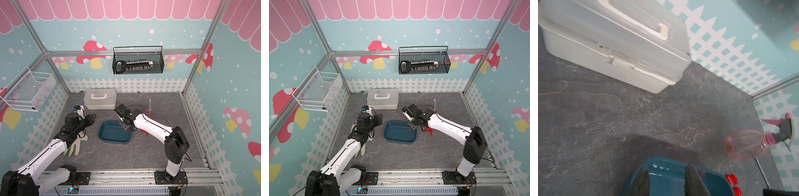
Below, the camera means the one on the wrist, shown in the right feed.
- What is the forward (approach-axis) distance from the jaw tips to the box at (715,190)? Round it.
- 13 cm
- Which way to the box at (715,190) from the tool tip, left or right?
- Right
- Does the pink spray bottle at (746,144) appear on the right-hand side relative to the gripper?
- Yes
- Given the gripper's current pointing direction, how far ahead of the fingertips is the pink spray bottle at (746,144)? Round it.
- 23 cm
